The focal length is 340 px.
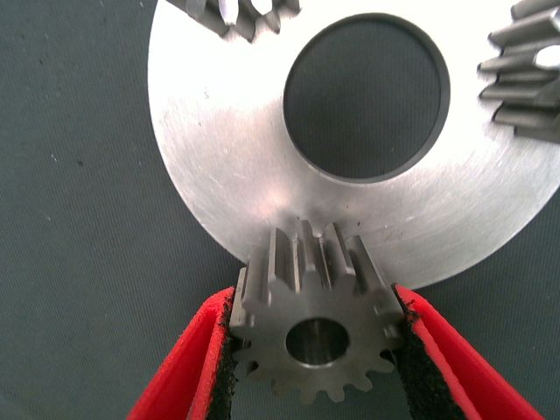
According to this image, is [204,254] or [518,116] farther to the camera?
[204,254]

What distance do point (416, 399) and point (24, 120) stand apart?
14.9 cm

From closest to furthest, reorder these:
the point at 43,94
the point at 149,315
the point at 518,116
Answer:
the point at 518,116, the point at 43,94, the point at 149,315

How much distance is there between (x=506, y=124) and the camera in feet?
0.32

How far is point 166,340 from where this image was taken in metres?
0.15

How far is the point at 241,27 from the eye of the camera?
8.2cm

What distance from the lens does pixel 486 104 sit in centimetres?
10.1

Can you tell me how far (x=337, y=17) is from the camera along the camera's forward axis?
3.78 inches

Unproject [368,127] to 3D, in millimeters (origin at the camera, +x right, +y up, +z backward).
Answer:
(29, 29, -111)

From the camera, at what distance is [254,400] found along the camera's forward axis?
0.15m

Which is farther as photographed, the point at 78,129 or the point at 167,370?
the point at 78,129

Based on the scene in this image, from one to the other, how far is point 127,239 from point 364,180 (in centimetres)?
9.2

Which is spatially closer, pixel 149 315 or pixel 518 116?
pixel 518 116

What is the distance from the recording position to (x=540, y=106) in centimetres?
8.5

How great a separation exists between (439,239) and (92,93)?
0.13 m

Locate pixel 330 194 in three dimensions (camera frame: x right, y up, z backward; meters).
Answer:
(0.016, 0.007, -0.114)

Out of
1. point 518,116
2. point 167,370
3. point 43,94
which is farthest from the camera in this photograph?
point 43,94

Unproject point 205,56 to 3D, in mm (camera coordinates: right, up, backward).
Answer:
(-23, 48, -100)

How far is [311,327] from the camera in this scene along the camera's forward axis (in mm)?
85

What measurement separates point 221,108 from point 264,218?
38mm

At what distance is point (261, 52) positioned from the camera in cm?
10.0

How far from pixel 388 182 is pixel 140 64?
0.09 m
